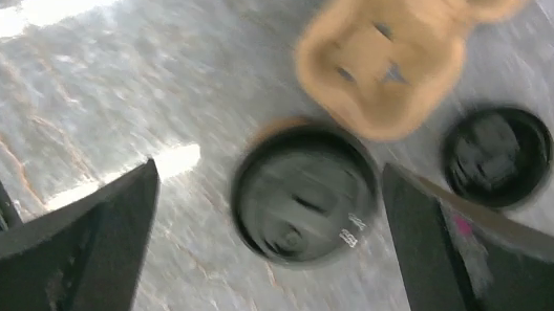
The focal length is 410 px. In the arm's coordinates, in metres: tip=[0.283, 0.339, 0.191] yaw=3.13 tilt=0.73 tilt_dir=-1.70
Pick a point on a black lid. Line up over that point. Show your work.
Black lid: at (497, 152)
Where the gripper would land: (243, 106)
Offset right in the image ≈ 0.211 m
Offset up in the image ≈ -0.041 m
Image right, in the arm's axes = (cos(yaw), sin(yaw)) = (cos(3.13), sin(3.13)) = (-1.000, 0.012)
Image up, in the arm's axes = (-sin(yaw), cos(yaw)) = (-0.012, -1.000)
Move = offset right × image right + offset up × image up = 0.211 × (-1.000, 0.012) + (-0.041) × (-0.012, -1.000) = (-0.211, 0.044) m
New position = tip + move = (0.283, 0.339) + (-0.211, 0.044) = (0.072, 0.383) m
Distance to move = √((-0.211)² + 0.044²) = 0.216 m
Lined up already (within 0.02 m)? 0.216 ≥ 0.02, so no
